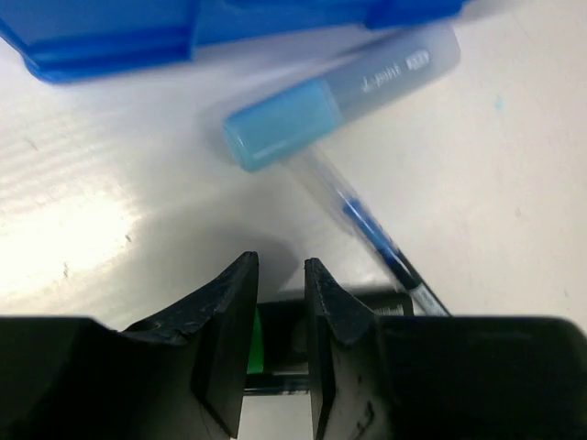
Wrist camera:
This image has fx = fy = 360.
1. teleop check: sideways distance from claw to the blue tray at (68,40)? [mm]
It's 63 millimetres to the left.
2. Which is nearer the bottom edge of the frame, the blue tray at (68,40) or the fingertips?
The fingertips are nearer the bottom of the frame than the blue tray at (68,40).
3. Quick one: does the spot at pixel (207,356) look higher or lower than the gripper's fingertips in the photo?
In the photo, the spot at pixel (207,356) appears lower than the gripper's fingertips.
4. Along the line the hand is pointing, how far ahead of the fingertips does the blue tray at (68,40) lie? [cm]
Approximately 3 centimetres.
